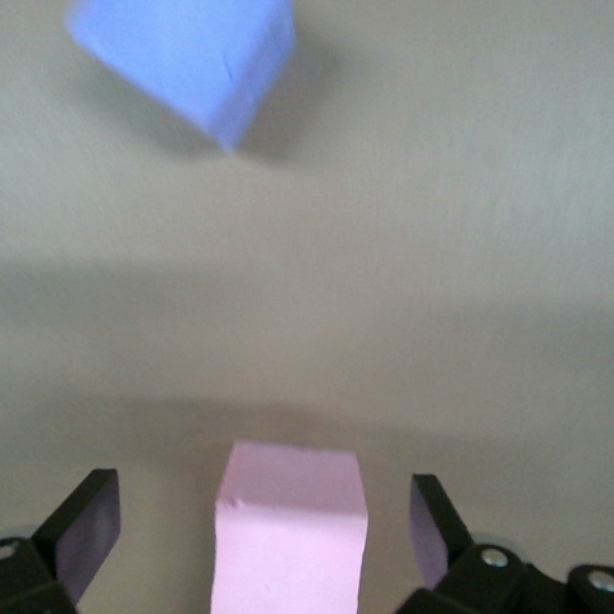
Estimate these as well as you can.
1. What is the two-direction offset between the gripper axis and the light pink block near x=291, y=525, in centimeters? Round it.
right by 1 centimeter, down by 3 centimeters
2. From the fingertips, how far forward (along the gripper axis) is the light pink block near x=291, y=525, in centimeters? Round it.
3 centimeters
